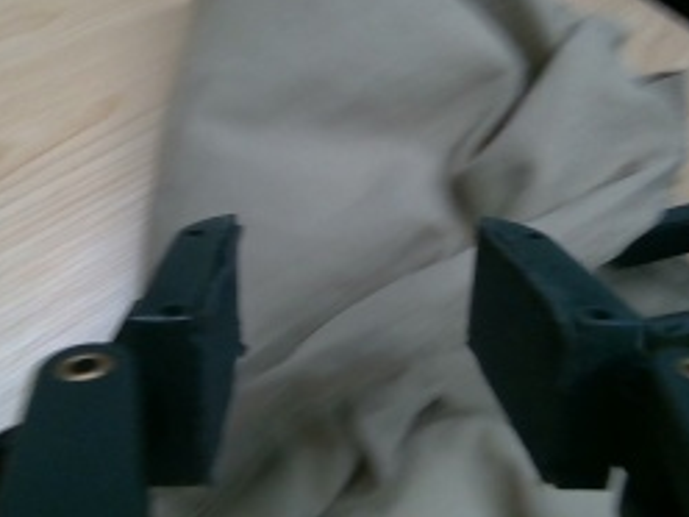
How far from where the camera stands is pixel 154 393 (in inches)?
2.93

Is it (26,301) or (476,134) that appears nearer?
(26,301)

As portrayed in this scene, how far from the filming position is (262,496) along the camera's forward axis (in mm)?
165

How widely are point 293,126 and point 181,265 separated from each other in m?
0.139

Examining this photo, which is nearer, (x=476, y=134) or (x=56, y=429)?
(x=56, y=429)

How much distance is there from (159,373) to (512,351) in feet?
0.163

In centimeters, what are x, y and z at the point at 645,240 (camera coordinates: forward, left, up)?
(25.1, -12.0, 0.8)

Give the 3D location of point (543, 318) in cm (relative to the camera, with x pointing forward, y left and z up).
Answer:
(8.1, -2.5, -0.8)

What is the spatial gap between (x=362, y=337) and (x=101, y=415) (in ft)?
0.425

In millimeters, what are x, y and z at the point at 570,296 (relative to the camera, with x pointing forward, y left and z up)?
(81, -29, -5)

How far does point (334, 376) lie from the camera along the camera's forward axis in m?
0.182

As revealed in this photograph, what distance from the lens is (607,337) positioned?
0.074m

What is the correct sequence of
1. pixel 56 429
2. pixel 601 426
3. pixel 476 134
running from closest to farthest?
pixel 56 429, pixel 601 426, pixel 476 134

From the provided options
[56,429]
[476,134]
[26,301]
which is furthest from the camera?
[476,134]

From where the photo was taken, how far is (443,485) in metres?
0.182

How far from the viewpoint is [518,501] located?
0.187 metres

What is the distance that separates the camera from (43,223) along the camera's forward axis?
0.193m

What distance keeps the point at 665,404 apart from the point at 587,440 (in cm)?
1.5

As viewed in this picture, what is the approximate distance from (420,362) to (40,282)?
12.2cm

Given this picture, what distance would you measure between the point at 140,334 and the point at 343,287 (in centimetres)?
12.9

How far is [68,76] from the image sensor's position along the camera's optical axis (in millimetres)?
232

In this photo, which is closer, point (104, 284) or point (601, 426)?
point (601, 426)

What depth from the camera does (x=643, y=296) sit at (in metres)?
0.258
